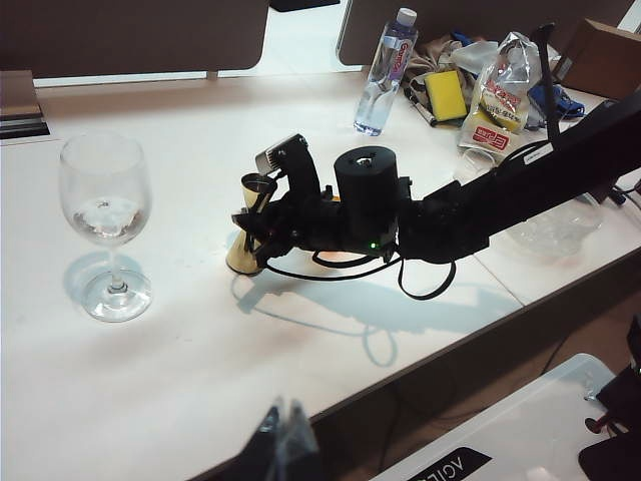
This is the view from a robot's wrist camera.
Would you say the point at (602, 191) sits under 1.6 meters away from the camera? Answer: Yes
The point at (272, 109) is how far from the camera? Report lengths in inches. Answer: Around 35.9 inches
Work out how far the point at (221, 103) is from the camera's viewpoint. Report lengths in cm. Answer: Around 88.1 centimeters
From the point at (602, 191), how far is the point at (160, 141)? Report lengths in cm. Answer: Around 83.8 centimeters
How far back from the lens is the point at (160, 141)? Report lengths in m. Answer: Around 0.755 meters
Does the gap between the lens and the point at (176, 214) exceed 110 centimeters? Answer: No
